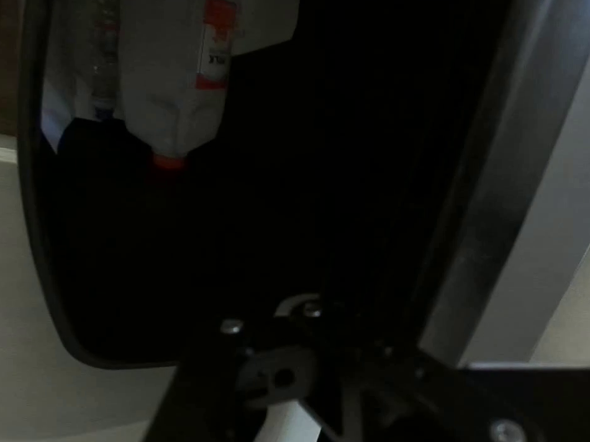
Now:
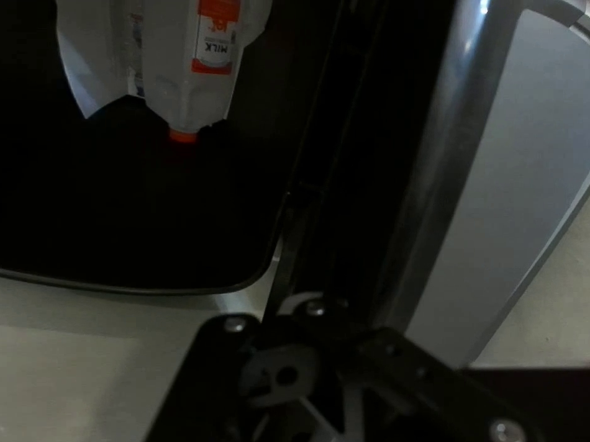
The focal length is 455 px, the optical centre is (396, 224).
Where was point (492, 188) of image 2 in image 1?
[563, 167]
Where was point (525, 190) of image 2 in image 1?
[589, 165]
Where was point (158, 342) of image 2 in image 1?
hidden
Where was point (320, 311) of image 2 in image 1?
on the gripper
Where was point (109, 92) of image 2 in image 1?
[68, 114]
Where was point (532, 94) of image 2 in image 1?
out of view
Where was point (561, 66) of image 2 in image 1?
out of view
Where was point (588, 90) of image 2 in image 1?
out of view
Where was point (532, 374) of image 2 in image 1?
on the gripper
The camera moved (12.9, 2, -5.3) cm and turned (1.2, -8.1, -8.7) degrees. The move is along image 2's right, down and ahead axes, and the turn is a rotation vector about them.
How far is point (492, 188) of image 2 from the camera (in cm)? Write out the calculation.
Same point in image 1: (563, 167)
Lens distortion: small
With the camera's turn undone = (563, 167) rotated by (-1.2, 8.1, 8.7) degrees = (647, 206)
Disparity in x = 647 - 492 = 155 px
Pixels from centre = 647 - 396 = 251 px
Depth = (focal length * move right - pixels from centre * move ahead) / disparity = (455 * 12.9 - 251 * (-5.3)) / 155 = (5869.5 - (-1330.3)) / 155 = 7199.8 / 155 = 46.5 cm
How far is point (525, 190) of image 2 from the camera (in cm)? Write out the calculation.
Same point in image 1: (589, 165)
Lens distortion: small
With the camera's turn undone = (589, 165) rotated by (-1.2, 8.1, 8.7) degrees = (676, 208)
Disparity in x = 676 - 525 = 151 px
Pixels from centre = 676 - 396 = 280 px
Depth = (focal length * move right - pixels from centre * move ahead) / disparity = (455 * 12.9 - 280 * (-5.3)) / 151 = (5869.5 - (-1484)) / 151 = 7353.5 / 151 = 48.7 cm
